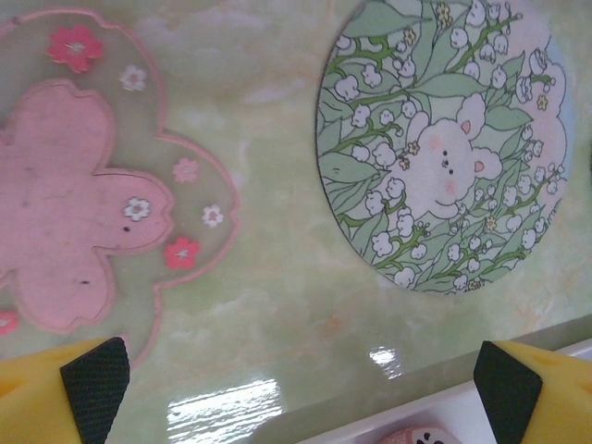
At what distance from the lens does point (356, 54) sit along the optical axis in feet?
0.584

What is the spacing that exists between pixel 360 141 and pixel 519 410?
135mm

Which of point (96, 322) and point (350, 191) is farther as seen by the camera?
point (350, 191)

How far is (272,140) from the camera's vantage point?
0.171m

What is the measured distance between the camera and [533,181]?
0.227m

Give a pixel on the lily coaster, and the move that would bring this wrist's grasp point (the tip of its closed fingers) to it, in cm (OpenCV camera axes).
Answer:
(443, 149), offset (8.1, -7.0, 10.6)

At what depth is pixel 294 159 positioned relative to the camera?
17.5 cm

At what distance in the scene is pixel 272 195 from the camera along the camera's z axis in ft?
0.570

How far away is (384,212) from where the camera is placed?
19.3 cm

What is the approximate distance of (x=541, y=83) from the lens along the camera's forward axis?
221 mm

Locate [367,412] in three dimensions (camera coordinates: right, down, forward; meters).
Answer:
(0.041, 0.110, 0.208)

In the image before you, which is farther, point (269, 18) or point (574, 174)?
point (574, 174)

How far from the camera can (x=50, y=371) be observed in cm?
7.1

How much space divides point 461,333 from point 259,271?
0.137m

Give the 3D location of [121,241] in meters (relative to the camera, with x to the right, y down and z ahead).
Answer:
(-0.074, 0.009, 0.153)

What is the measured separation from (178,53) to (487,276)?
0.212m

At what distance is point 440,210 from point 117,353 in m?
0.176

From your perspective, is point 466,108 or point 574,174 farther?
point 574,174
